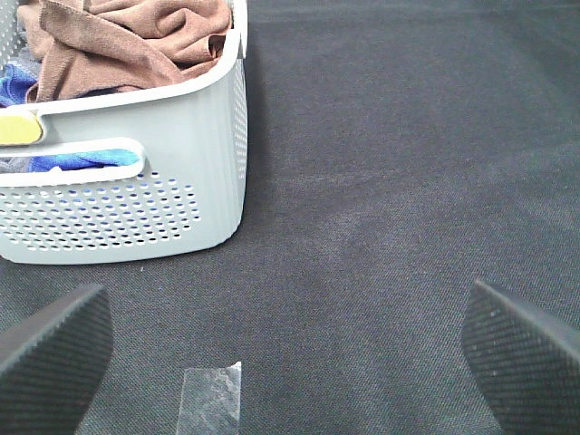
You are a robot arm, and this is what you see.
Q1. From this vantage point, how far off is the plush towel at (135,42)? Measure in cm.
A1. 44.1 centimetres

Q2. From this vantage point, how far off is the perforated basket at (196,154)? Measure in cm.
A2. 32.2 centimetres

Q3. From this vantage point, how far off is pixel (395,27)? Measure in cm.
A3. 68.8 centimetres

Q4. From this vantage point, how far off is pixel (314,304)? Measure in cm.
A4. 38.6 centimetres

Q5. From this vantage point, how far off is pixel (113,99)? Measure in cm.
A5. 27.0 centimetres

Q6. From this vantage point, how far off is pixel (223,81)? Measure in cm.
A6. 29.3 centimetres

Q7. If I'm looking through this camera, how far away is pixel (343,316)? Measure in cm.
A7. 37.9 centimetres

